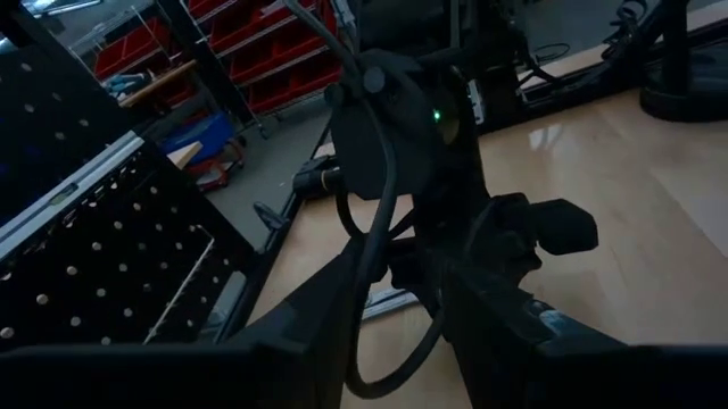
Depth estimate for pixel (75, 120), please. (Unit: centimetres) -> Estimated at 37.6 centimetres.
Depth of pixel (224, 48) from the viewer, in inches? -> That's 132.8 inches.
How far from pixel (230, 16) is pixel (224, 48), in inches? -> I'd say 11.0 inches.
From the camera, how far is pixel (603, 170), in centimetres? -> It's roughly 39.8 centimetres from the lens.
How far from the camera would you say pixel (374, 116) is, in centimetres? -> 18.4 centimetres or so.
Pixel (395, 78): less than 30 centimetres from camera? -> yes
